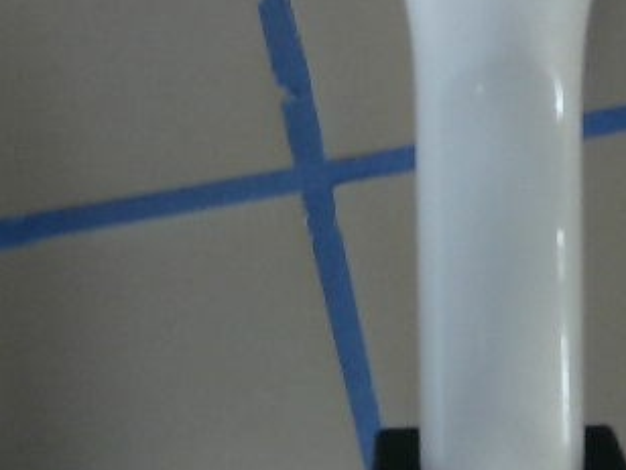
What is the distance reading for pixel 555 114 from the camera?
0.408 feet

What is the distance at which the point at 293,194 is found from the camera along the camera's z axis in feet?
0.982

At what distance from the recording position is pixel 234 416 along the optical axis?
1.185ft

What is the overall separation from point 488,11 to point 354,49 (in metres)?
0.148

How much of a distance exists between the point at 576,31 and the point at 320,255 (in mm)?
197

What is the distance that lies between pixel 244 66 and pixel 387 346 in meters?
0.124

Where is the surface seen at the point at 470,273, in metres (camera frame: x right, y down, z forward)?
(0.022, 0.005, 0.129)

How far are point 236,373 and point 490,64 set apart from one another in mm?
240

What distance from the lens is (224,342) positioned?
337 millimetres

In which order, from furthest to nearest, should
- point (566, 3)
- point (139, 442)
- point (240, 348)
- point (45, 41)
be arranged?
point (139, 442)
point (240, 348)
point (45, 41)
point (566, 3)

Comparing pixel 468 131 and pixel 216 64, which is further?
pixel 216 64

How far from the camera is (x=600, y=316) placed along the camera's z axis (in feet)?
1.123

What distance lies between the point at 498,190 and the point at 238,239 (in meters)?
0.189

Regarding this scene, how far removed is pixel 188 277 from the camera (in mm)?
317

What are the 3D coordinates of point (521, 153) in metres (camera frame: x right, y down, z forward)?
(0.028, -0.011, 0.125)

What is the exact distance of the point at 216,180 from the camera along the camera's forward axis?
0.963 ft

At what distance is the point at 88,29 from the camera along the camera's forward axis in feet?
0.852

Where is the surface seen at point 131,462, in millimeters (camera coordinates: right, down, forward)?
(-67, 84, 373)

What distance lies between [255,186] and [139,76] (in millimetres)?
50

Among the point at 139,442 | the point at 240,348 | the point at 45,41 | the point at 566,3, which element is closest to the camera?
the point at 566,3

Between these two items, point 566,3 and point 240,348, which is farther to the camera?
point 240,348

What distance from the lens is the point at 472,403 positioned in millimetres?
132
